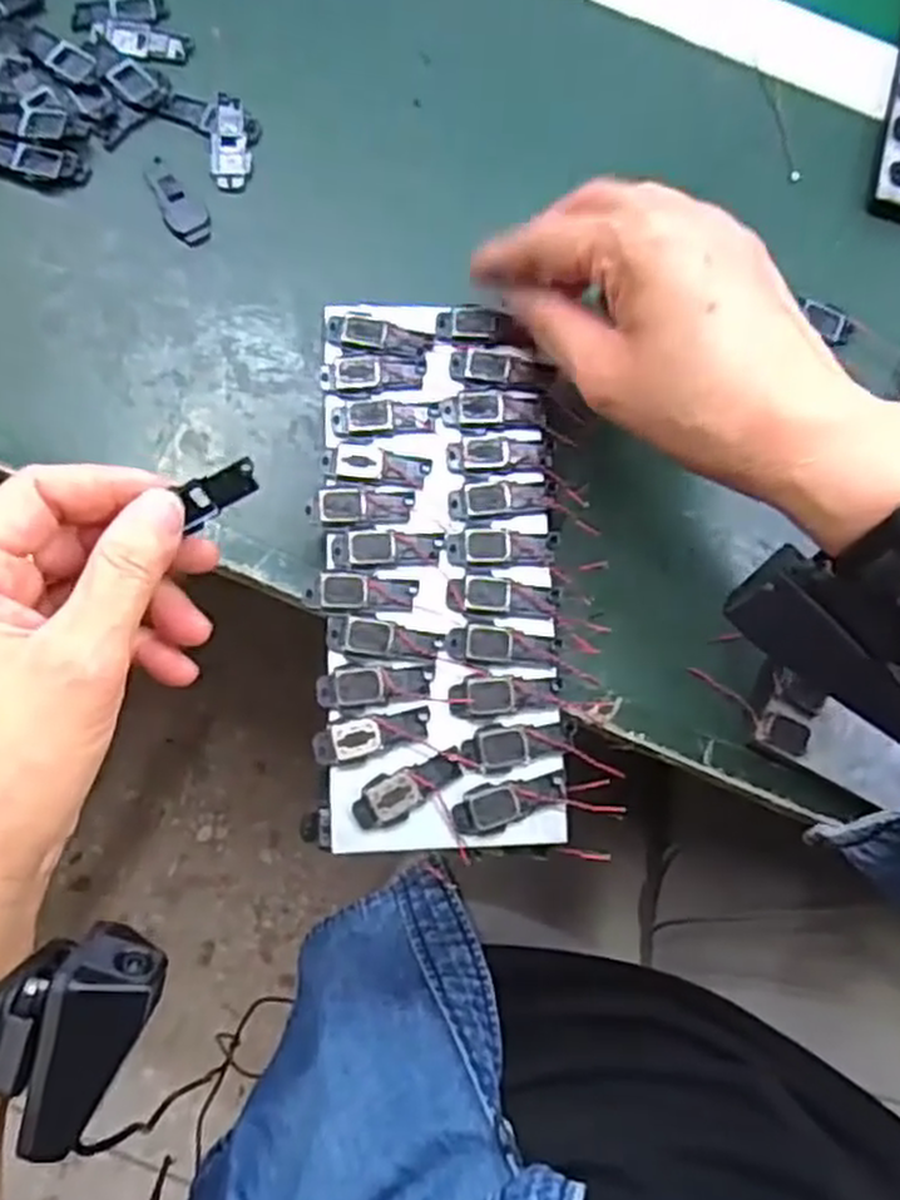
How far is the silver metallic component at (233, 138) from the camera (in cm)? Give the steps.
Opposite edges: (231, 97), (231, 193)
Actual span: about 4.0 cm
Span in pixels = 193 - 97 = 96 px
Focal length: about 890 px
Distance from the camera = focal length * actual span / span in pixels = 890 * 4.0 / 96 = 37.1 cm
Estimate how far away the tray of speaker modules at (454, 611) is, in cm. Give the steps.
Opposite edges: (420, 304), (444, 850)
Actual span: about 20.2 cm
Span in pixels = sqrt((444 - 420)^2 + (850 - 304)^2) = 547 px
Distance from the camera = focal length * actual span / span in pixels = 890 * 20.2 / 547 = 32.9 cm
